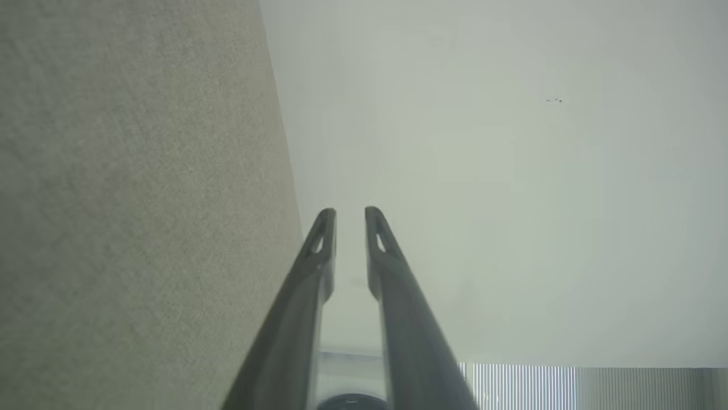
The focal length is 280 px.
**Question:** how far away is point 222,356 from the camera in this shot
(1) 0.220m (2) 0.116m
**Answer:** 1

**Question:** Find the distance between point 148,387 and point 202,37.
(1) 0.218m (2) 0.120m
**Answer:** 1

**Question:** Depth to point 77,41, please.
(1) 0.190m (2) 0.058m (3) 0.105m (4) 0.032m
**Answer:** 3

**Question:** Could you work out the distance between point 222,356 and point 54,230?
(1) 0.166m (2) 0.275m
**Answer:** 1

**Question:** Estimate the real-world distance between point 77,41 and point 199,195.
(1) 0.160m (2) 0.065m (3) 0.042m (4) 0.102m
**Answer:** 4

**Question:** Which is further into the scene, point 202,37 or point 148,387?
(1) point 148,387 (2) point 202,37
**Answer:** 2

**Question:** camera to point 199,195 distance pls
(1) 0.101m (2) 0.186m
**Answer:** 2

